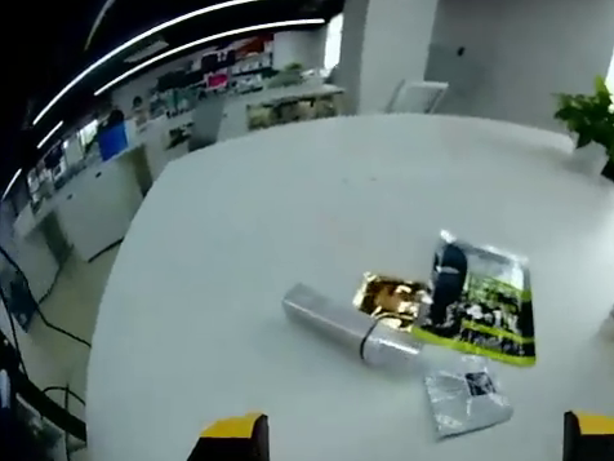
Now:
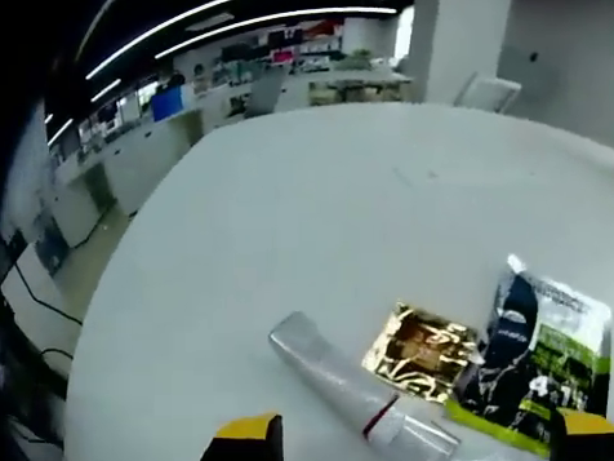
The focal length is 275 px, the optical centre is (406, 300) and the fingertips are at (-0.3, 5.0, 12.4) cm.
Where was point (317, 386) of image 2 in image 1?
[321, 328]
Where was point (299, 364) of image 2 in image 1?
[307, 316]
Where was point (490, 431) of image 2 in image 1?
[446, 344]
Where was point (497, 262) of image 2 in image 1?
[433, 236]
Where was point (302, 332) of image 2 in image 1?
[305, 294]
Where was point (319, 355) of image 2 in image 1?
[319, 307]
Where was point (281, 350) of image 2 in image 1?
[292, 310]
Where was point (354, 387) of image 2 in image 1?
[347, 324]
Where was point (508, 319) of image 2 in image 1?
[446, 272]
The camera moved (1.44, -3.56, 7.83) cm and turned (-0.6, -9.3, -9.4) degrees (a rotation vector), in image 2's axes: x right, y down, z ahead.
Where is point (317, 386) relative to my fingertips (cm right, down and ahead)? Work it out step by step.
Match in image 1: (321, 328)
Lens distortion: too large to triangulate
Depth ≈ 13.7 cm
Right of the camera ≈ -4.7 cm
Down from the camera ≈ 4.6 cm
From the fingertips = (right, down, depth) - fingertips = (-4.7, 4.6, 13.7) - (-0.3, 5.0, 12.4) = (-4.4, -0.4, 1.3) cm
If I closed now, would that point be between the fingertips? maybe
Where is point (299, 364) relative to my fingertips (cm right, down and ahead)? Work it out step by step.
Match in image 1: (307, 316)
Lens distortion: too large to triangulate
Depth ≈ 14.0 cm
Right of the camera ≈ -5.9 cm
Down from the camera ≈ 3.5 cm
From the fingertips = (right, down, depth) - fingertips = (-5.9, 3.5, 14.0) - (-0.3, 5.0, 12.4) = (-5.6, -1.5, 1.6) cm
If I closed now, would that point be between the fingertips? no
